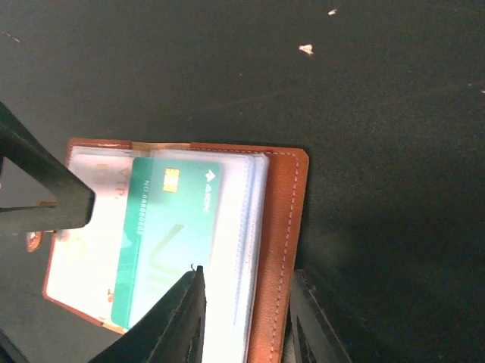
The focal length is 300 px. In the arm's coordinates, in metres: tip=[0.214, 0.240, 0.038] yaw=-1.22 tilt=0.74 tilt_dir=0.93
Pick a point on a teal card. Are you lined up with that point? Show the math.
Teal card: at (174, 193)
Where the gripper would land if it went straight down: (278, 273)
Offset right in the picture: about -0.050 m
Offset up in the picture: about 0.034 m
Picture right, in the arm's axes = (cos(yaw), sin(yaw)) = (cos(-1.22), sin(-1.22)) = (0.344, -0.939)
Picture up, in the arm's axes = (-sin(yaw), cos(yaw)) = (0.939, 0.344)
Move = offset right * picture right + offset up * picture up = -0.050 * (0.344, -0.939) + 0.034 * (0.939, 0.344) = (0.015, 0.059) m
New position = tip + move = (0.214, 0.240) + (0.015, 0.059) = (0.229, 0.299) m
Length of the move = sqrt(0.015^2 + 0.059^2) = 0.061 m
Lined up (within 0.02 m)? 0.061 >= 0.02, so no
